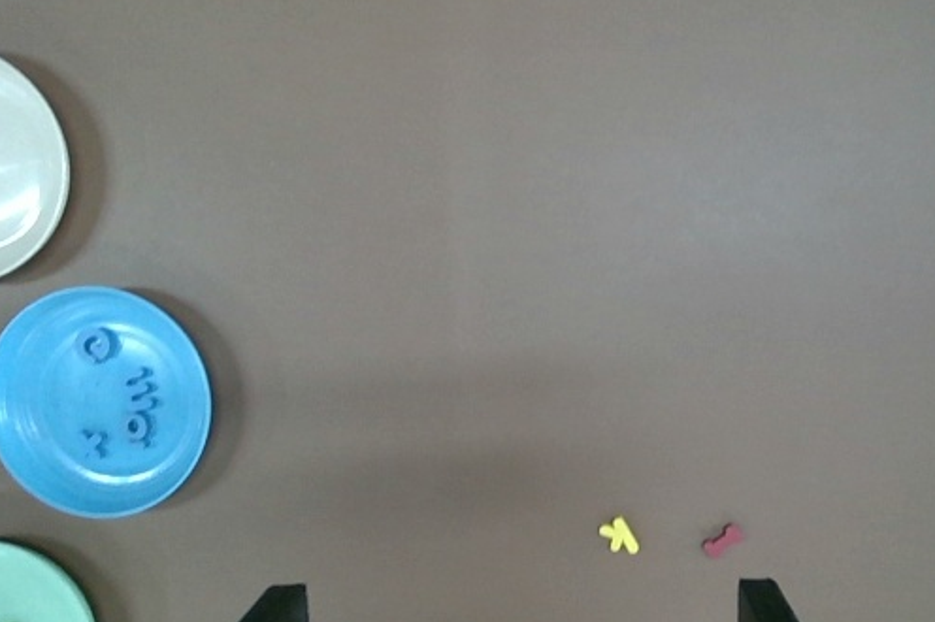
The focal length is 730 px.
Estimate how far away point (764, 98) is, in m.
0.590
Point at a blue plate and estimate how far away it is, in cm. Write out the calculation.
Location: (97, 392)
Edge pixels: (97, 287), (97, 517)
Size in pixels = 517 - 287 = 230 px
Actual size: about 19.7 cm
Distance from the camera = focal length * actual size / size in pixels = 730 * 19.7 / 230 = 62.5 cm
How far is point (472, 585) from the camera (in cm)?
63.4
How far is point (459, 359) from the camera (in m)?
0.619
